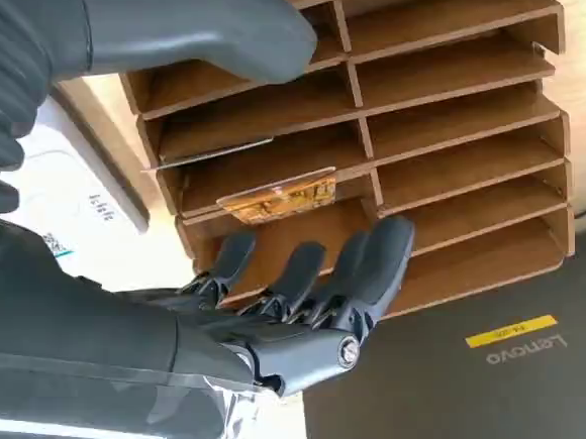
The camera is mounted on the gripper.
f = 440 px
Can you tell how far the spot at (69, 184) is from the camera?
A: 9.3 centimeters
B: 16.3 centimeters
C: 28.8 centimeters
C
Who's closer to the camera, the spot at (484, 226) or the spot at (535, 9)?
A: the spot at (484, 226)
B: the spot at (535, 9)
B
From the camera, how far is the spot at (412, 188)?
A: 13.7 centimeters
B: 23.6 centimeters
B
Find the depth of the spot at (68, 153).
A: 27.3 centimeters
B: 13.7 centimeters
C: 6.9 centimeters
A
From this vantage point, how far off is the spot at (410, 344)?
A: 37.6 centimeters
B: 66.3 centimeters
A
